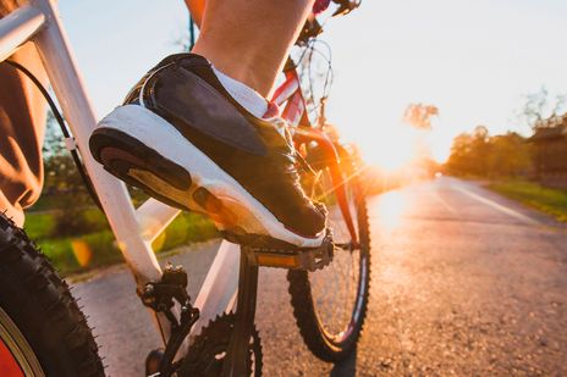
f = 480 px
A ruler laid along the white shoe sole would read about 255 mm.
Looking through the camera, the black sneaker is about 516 mm away.
